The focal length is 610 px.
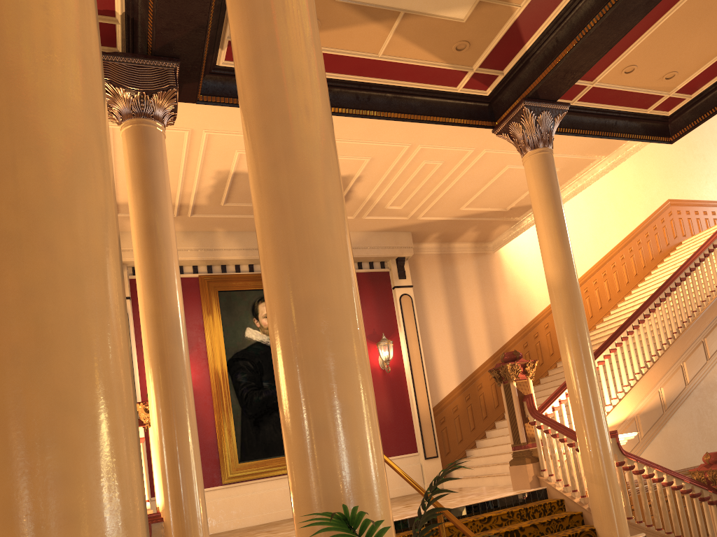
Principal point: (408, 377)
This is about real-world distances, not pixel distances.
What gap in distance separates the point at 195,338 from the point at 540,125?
6.14 meters

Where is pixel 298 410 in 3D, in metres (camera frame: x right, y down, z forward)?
(-0.37, 0.12, 2.09)

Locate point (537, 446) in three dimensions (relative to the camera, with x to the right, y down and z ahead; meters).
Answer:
(1.65, 0.87, 7.62)

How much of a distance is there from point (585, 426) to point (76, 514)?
20.1 ft

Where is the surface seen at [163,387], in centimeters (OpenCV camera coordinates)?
(-195, 9, 488)

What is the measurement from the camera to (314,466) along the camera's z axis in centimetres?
205

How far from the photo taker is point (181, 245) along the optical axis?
31.7 feet

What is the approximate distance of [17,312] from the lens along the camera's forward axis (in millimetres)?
1012

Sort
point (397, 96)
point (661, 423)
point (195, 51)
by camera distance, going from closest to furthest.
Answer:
1. point (195, 51)
2. point (397, 96)
3. point (661, 423)

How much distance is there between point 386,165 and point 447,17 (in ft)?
9.92

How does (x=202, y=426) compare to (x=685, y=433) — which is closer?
(x=685, y=433)

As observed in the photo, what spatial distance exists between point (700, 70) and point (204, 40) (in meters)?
5.81

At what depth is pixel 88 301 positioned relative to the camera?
1097 millimetres

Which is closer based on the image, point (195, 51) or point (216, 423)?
point (195, 51)

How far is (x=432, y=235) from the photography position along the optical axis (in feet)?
38.8

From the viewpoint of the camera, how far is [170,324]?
4986 millimetres

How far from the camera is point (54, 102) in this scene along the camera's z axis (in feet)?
3.68

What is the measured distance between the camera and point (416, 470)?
35.9 ft

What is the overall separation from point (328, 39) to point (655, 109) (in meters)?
4.76

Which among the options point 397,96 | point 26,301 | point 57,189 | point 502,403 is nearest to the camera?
point 26,301

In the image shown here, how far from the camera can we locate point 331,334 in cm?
212

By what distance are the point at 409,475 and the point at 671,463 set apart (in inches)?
171

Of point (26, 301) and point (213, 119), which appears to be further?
point (213, 119)
